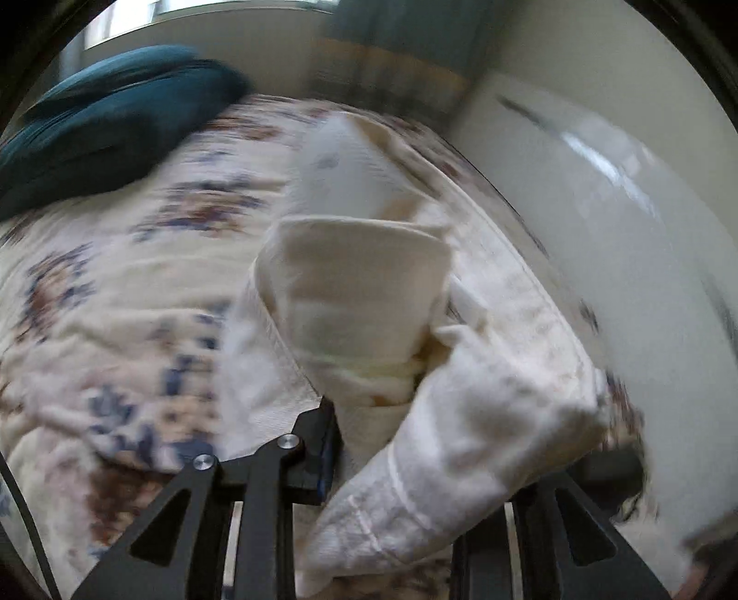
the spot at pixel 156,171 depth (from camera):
47.9 centimeters
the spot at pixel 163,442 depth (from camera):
21.7 centimeters
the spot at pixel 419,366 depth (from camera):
9.8 centimeters
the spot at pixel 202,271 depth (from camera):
37.4 centimeters
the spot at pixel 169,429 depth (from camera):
23.0 centimeters
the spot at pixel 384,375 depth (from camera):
9.6 centimeters
